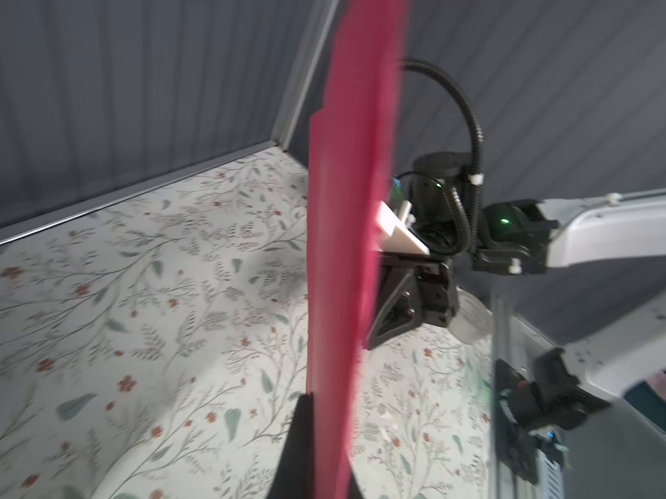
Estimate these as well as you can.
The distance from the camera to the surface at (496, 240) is 13.6 inches.
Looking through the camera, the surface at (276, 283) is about 19.0 inches away.
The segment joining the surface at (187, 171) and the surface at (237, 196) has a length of 4.5 inches.
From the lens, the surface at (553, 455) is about 20.6 inches away.
